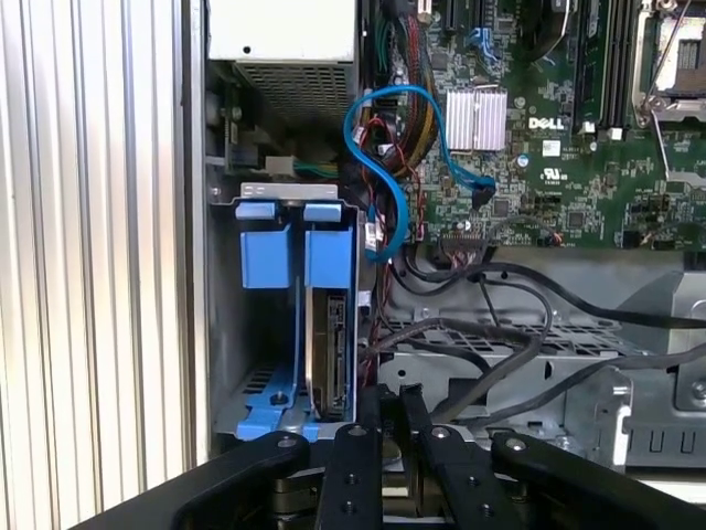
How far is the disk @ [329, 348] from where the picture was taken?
211 millimetres
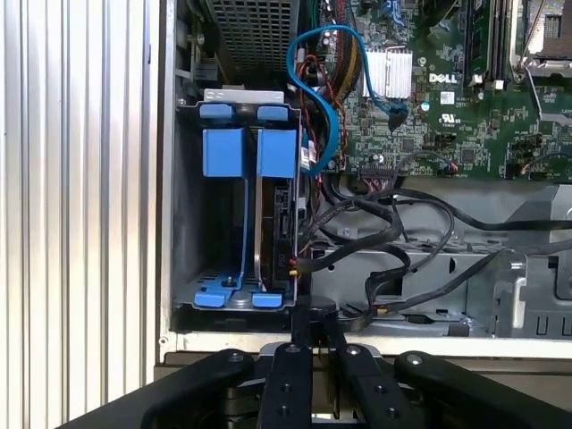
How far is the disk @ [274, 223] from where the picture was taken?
203 millimetres
